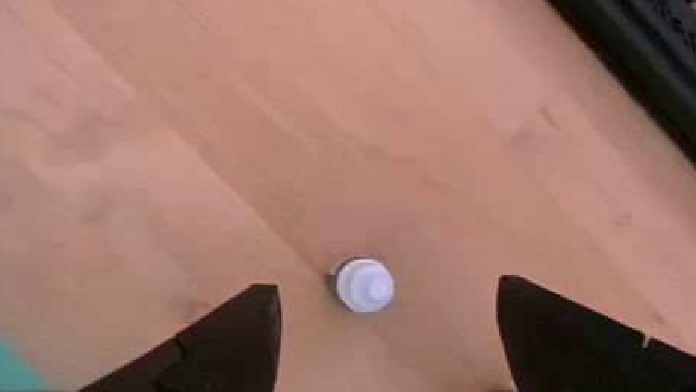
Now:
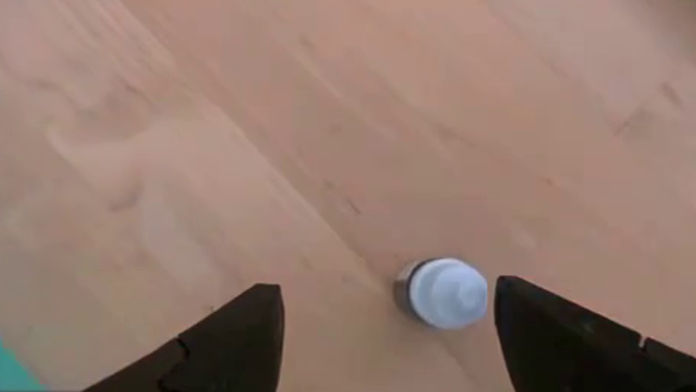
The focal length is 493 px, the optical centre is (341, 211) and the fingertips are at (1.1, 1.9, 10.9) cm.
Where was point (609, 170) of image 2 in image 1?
[498, 178]
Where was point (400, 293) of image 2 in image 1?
[331, 286]
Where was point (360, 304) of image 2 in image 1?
[301, 296]
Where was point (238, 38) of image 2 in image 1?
[189, 69]
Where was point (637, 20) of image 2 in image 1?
[522, 53]
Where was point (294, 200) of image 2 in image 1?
[243, 210]
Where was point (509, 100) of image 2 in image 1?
[419, 121]
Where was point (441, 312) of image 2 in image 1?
[358, 300]
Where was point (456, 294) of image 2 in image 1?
[373, 287]
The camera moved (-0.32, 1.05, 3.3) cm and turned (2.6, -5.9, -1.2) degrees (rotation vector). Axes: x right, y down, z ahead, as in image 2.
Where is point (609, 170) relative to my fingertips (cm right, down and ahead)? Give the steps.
In image 1: (498, 178)
Lens distortion: small
With the camera's turn undone = (498, 178) rotated by (-2.6, 5.9, 1.2) degrees = (556, 204)
Disparity in x = 556 - 609 = -53 px
Pixels from centre = 556 - 341 = 215 px
Depth = (focal length * move right - pixels from centre * move ahead) / disparity = (493 * (-0.32) - 215 * 3.3) / (-53) = (-157.76 - 709.5) / (-53) = -867.26 / (-53) = 16.4 cm
Right of the camera = (x - centre x) * depth / focal length = (609 - 341) * 16.4 / 493 = 8.9 cm
Down from the camera = (y - centre y) * depth / focal length = (170 - 211) * 16.4 / 493 = -1.4 cm
From the fingertips = (right, down, depth) - fingertips = (8.9, -1.4, 16.4) - (1.1, 1.9, 10.9) = (7.8, -3.3, 5.5) cm
Between the fingers? no
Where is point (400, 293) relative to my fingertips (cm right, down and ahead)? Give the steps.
In image 1: (331, 286)
Lens distortion: small
With the camera's turn undone = (331, 286) rotated by (-2.6, 5.9, 1.2) degrees = (380, 310)
Disparity in x = 380 - 400 = -20 px
Pixels from centre = 380 - 341 = 39 px
Depth = (focal length * move right - pixels from centre * move ahead) / disparity = (493 * (-0.32) - 39 * 3.3) / (-20) = (-157.76 - 128.7) / (-20) = -286.46 / (-20) = 14.3 cm
Right of the camera = (x - centre x) * depth / focal length = (400 - 341) * 14.3 / 493 = 1.7 cm
Down from the camera = (y - centre y) * depth / focal length = (293 - 211) * 14.3 / 493 = 2.4 cm
From the fingertips = (right, down, depth) - fingertips = (1.7, 2.4, 14.3) - (1.1, 1.9, 10.9) = (0.6, 0.5, 3.4) cm
Between the fingers? no
